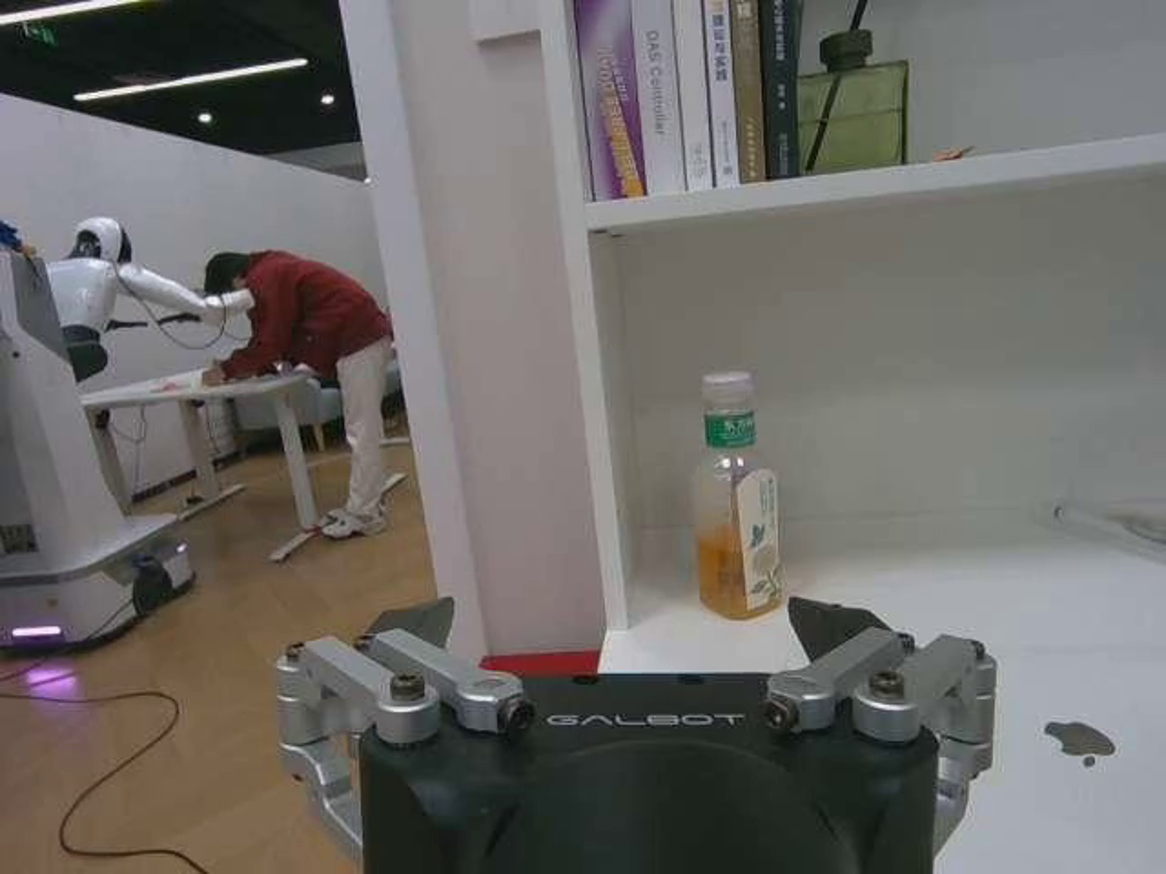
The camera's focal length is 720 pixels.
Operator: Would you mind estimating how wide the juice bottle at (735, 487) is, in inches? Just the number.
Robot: 2.6
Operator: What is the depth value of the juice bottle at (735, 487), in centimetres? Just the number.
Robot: 57.1
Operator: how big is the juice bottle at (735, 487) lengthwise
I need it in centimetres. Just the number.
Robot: 20.3
